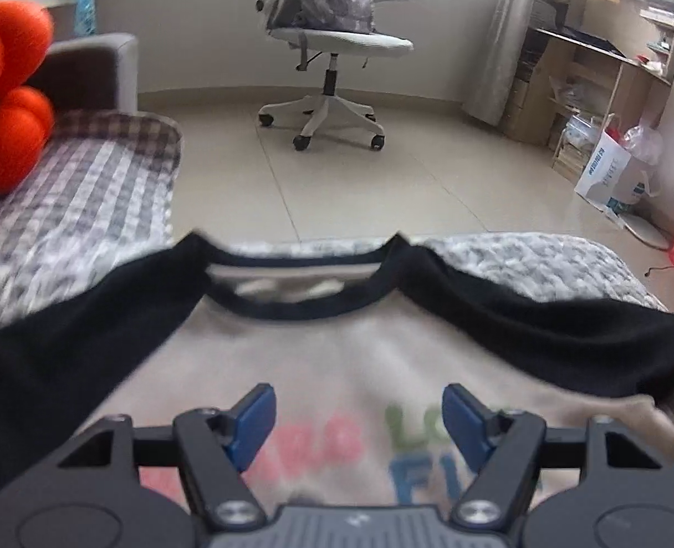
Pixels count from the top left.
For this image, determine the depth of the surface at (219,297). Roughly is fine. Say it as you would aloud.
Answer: twenty-four centimetres
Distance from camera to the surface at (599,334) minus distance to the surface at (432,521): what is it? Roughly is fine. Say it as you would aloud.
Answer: twenty centimetres
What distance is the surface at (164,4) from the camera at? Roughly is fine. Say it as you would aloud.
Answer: one hundred fifty-one centimetres
